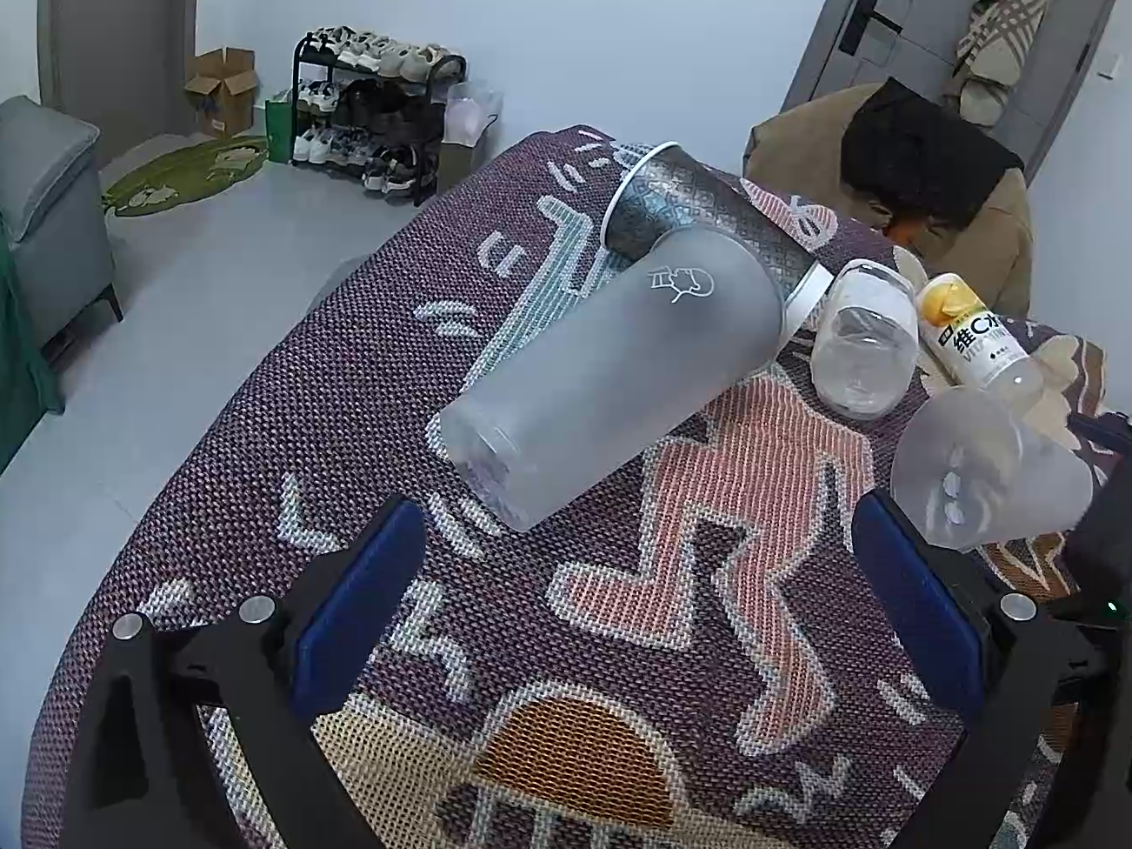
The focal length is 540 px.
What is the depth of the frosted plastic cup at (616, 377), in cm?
23.5
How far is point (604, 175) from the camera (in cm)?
40.6
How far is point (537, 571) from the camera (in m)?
0.19
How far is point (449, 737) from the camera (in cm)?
13.1
